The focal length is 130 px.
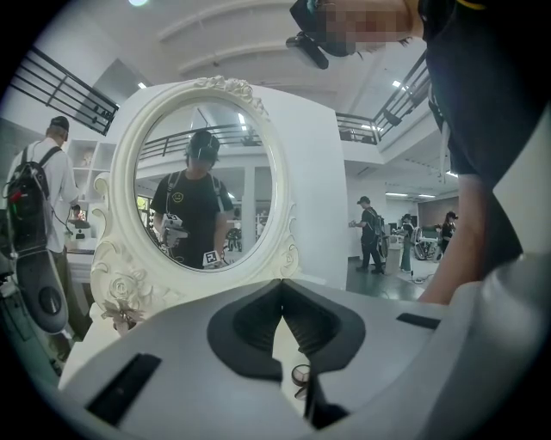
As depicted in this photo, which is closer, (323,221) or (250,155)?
(250,155)

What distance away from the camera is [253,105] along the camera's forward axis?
398mm

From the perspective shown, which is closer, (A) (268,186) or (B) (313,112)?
(A) (268,186)

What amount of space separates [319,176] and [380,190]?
4.186 m

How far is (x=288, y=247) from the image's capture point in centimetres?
52.1

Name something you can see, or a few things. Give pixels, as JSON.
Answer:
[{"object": "oval mirror", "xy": [202, 198]}, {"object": "compact", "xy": [300, 376]}]

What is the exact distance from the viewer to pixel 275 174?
521 millimetres

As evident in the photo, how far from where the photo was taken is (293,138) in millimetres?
823

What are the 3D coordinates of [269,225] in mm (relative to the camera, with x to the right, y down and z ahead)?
(-25, 30, 487)

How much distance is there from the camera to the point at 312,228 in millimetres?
795

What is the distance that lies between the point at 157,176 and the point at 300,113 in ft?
3.446

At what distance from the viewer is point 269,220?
492 millimetres

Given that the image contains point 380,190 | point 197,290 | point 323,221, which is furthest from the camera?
point 380,190

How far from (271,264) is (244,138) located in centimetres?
47.7

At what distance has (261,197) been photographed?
488mm

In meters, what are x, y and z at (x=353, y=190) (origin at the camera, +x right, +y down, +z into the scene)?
(2.308, -0.822, 3.541)

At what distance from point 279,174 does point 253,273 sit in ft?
1.258

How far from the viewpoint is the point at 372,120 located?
281.7cm
